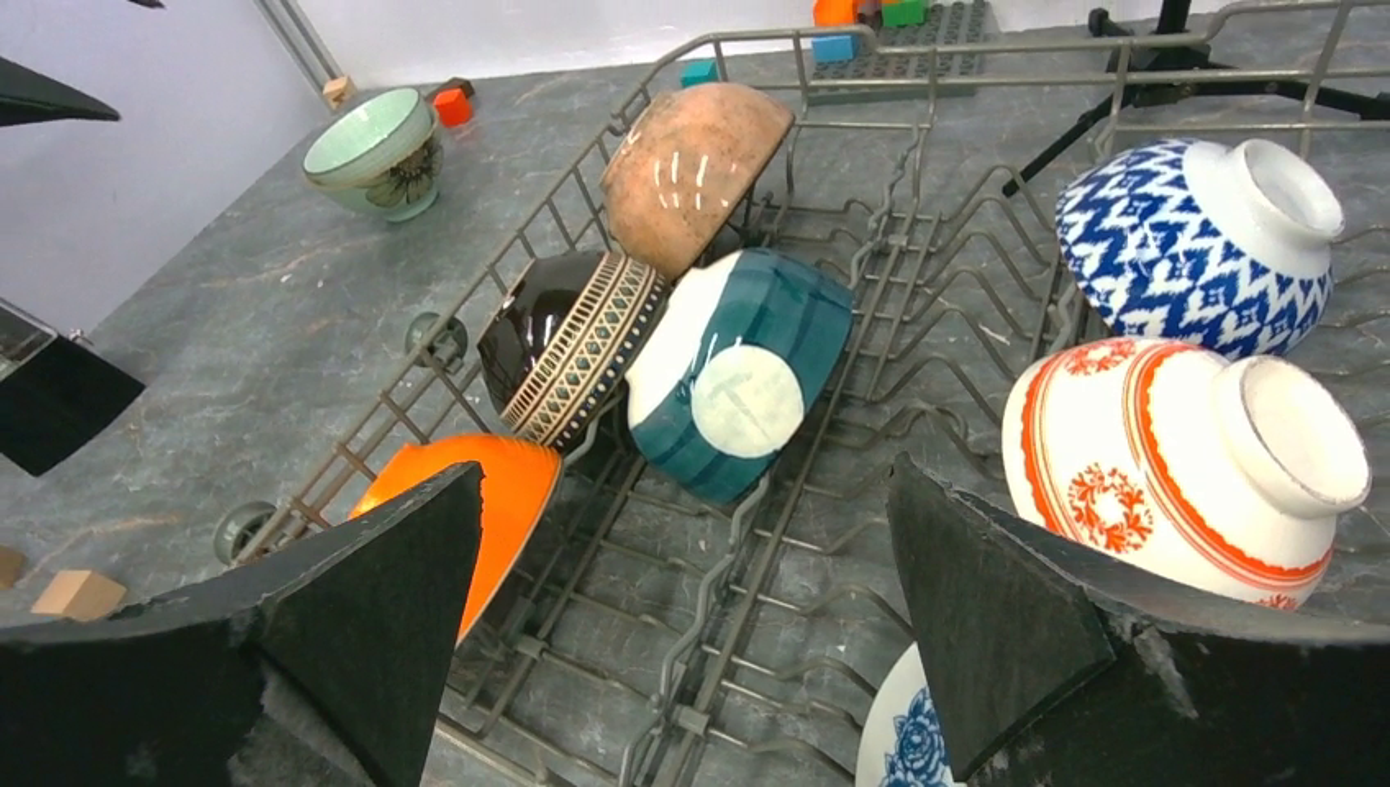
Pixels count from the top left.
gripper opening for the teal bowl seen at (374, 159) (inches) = 3.9
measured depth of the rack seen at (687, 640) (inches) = 11.1
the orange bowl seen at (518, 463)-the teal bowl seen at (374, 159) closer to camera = orange bowl
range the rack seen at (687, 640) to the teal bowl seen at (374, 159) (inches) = 17.6
